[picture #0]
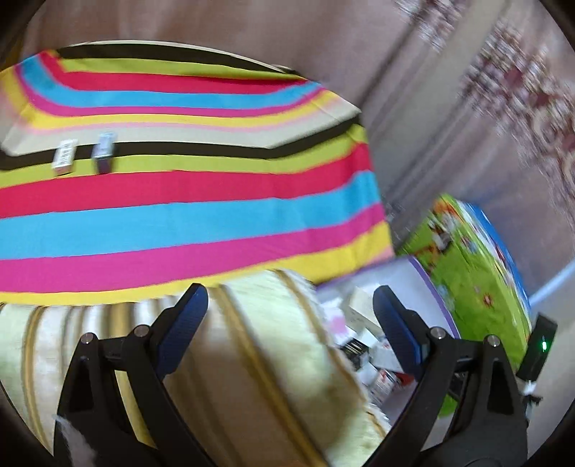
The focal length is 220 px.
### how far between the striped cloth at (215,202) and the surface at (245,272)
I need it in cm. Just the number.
11.1

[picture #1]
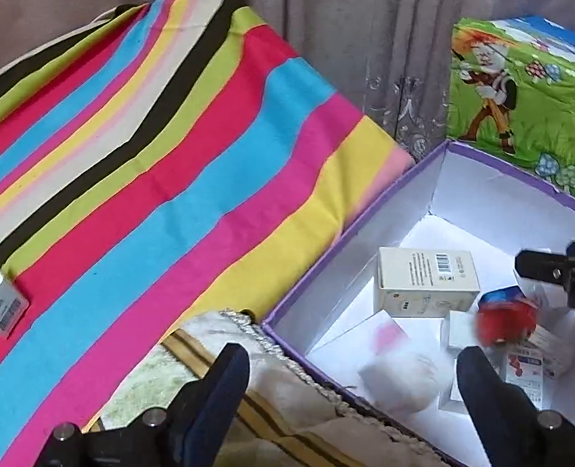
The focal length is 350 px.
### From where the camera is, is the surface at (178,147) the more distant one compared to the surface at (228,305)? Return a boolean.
True

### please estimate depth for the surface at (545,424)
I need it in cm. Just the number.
5.6

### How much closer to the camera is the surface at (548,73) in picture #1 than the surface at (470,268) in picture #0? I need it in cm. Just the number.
9.1

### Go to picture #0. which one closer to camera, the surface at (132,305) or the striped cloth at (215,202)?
surface at (132,305)

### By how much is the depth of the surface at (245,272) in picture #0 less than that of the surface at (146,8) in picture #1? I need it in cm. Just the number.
25.6

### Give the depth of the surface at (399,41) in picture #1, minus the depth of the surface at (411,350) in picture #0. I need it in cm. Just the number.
78.4

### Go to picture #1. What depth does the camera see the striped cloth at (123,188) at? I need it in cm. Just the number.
32.8

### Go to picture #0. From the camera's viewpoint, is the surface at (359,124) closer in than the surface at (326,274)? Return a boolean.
False

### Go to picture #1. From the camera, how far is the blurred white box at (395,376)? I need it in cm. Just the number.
25.4

